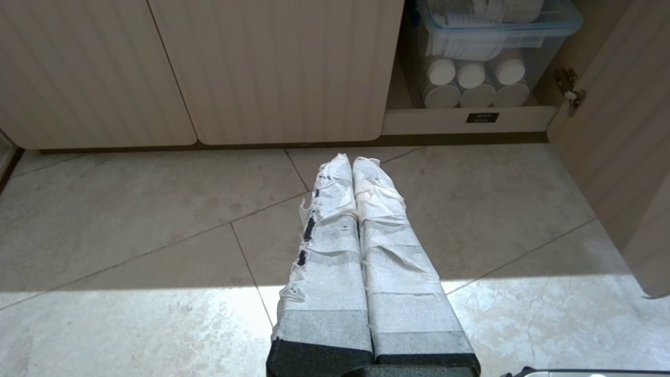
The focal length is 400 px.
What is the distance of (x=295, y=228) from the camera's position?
2.727 ft

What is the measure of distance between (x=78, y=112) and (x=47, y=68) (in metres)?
0.112

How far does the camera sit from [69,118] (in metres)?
0.810

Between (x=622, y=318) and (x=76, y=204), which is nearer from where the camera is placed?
(x=622, y=318)

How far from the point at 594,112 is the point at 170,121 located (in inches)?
33.98

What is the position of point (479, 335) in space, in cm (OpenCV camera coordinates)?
(26.1, 26.7, 71.7)

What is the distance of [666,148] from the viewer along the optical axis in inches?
25.54

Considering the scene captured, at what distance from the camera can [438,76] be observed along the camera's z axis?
0.855 m

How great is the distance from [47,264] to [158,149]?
0.345 m

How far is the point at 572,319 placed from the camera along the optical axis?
0.740 m

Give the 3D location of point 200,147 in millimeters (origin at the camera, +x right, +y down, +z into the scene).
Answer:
(-329, -99, 952)

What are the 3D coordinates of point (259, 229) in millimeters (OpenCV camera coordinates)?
(-160, 87, 833)

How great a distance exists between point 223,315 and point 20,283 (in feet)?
1.363

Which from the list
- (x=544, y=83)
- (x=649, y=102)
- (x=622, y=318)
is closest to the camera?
(x=649, y=102)

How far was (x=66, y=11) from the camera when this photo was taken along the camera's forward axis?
0.620m

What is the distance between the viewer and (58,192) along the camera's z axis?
0.869 metres

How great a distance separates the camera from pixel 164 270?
77.0cm

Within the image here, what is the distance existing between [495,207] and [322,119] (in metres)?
0.427

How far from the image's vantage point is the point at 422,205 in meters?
0.882

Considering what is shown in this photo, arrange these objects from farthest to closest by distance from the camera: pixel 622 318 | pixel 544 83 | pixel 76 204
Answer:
pixel 544 83
pixel 76 204
pixel 622 318

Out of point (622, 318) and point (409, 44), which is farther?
point (409, 44)

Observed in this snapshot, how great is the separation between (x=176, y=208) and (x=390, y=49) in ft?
1.814
